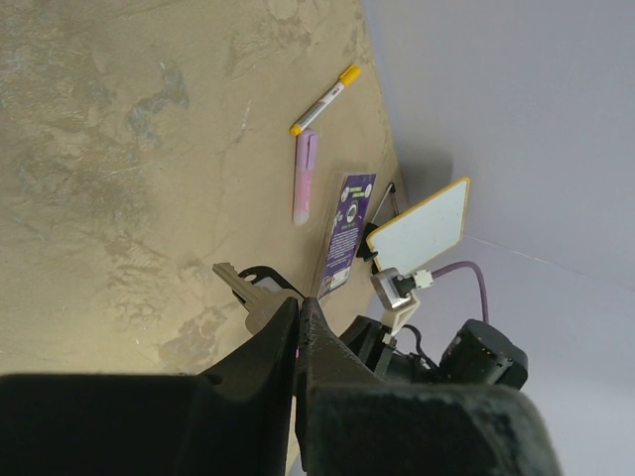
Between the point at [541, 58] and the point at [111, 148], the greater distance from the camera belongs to the point at [541, 58].
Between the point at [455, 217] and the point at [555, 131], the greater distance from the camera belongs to the point at [455, 217].
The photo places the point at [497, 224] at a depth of eighty-four centimetres.
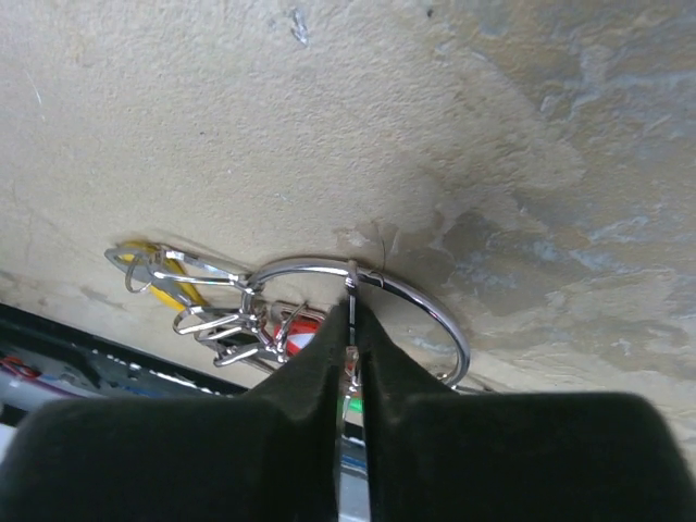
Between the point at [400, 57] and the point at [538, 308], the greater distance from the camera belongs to the point at [538, 308].
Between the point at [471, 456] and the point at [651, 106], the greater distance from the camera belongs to the point at [651, 106].
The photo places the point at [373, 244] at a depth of twelve centimetres.
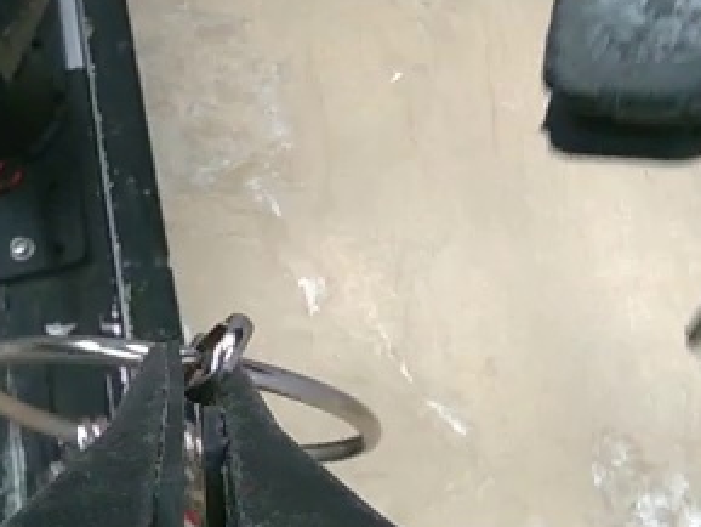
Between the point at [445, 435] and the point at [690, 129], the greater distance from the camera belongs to the point at [445, 435].
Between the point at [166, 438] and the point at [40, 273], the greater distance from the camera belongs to the point at [40, 273].
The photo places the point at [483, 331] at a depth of forty-eight centimetres.
